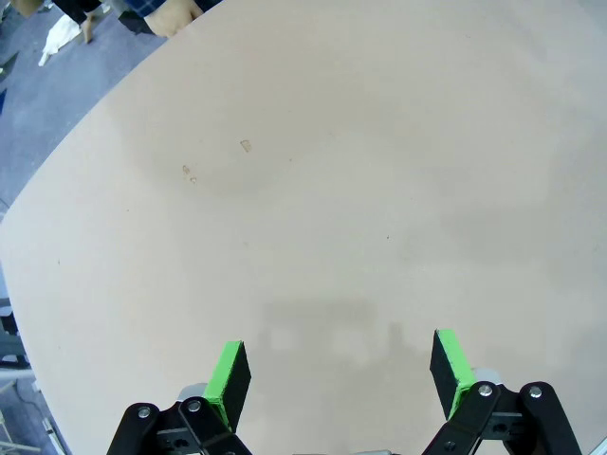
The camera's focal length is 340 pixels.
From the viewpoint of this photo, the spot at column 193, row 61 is 30.8 cm away.
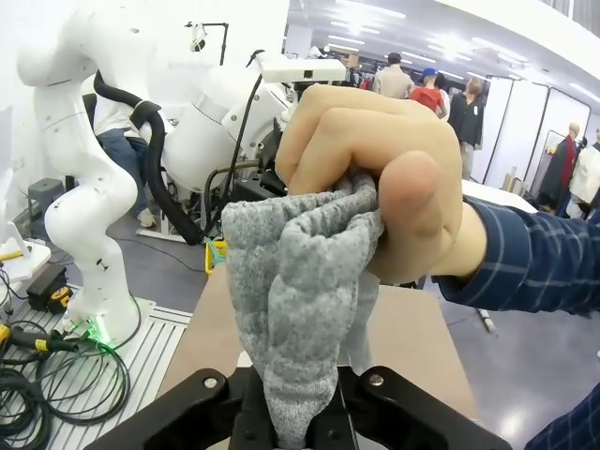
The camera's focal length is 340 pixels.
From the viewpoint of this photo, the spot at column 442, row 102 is 347.2 cm away.
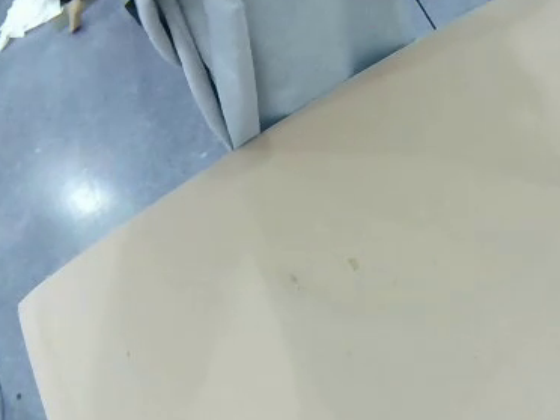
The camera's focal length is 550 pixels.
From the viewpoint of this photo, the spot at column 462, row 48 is 54.9 cm away.
